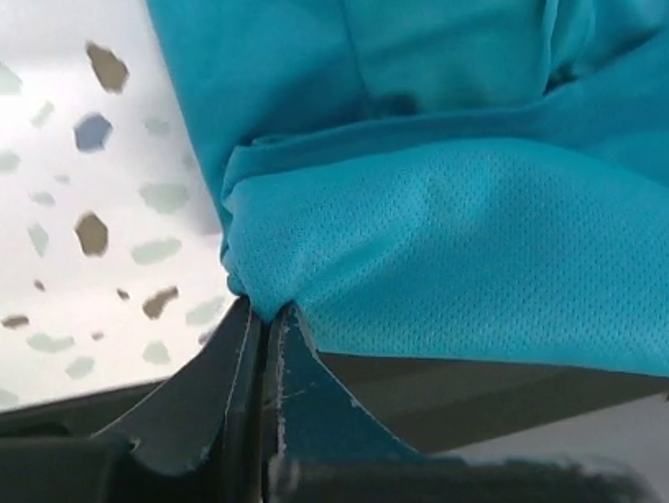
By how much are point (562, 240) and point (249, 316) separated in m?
0.085

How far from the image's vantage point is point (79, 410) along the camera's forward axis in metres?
0.307

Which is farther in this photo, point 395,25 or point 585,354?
point 395,25

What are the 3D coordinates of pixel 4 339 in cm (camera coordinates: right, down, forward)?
(-14.2, 3.8, 27.0)

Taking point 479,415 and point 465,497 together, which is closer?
point 465,497

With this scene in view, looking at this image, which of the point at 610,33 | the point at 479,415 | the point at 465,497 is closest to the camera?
the point at 465,497

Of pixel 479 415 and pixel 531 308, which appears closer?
pixel 531 308

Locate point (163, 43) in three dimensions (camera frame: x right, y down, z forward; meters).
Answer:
(-0.060, -0.073, 0.218)

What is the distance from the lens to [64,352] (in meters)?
0.285

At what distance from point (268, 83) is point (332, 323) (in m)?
0.119

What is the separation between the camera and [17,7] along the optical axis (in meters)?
0.197

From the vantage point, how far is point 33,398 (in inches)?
11.60

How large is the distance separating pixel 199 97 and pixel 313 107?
4.3 centimetres

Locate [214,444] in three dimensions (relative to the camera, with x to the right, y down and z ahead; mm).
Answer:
(-13, 21, 70)

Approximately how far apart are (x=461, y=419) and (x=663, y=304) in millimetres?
262

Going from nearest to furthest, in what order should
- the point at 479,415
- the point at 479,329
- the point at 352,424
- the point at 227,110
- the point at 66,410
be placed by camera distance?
the point at 352,424 → the point at 479,329 → the point at 227,110 → the point at 66,410 → the point at 479,415

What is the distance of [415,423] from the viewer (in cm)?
39.3

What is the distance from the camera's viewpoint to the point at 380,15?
23.1 centimetres

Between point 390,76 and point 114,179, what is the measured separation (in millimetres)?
114

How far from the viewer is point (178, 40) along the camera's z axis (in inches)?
8.56

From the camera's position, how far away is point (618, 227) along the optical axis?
0.553 feet

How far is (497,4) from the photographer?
0.786ft

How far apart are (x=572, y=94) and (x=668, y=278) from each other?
0.361 feet
